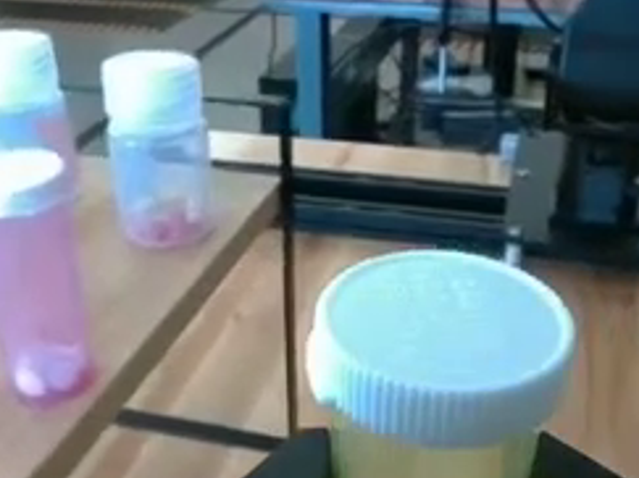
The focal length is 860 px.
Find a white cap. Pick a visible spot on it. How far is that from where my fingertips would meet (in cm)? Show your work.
Where the fingertips would meet: at (436, 473), depth ≈ 11.0 cm
White cap: at (443, 332), depth ≈ 8.9 cm
Forward = object depth - fingertip depth = 8.9 - 11.0 = -2.1 cm
Right of the fingertips ≈ -0.1 cm
Down from the fingertips ≈ -1.8 cm
Straight-line distance = sqrt(forward^2 + right^2 + down^2) = sqrt((-2.1)^2 + (-0.1)^2 + (-1.8)^2) = 2.8 cm
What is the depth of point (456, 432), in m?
0.085
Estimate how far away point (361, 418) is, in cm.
8.7
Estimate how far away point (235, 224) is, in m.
0.314
